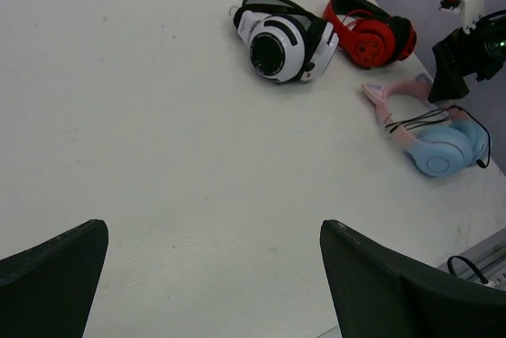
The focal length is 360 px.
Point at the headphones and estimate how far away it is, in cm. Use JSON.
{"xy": [379, 40], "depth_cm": 62.2}
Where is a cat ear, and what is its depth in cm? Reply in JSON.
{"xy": [373, 90], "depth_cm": 63.6}
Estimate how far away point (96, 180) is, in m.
0.43
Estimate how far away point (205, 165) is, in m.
0.48
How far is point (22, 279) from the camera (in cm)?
8.9
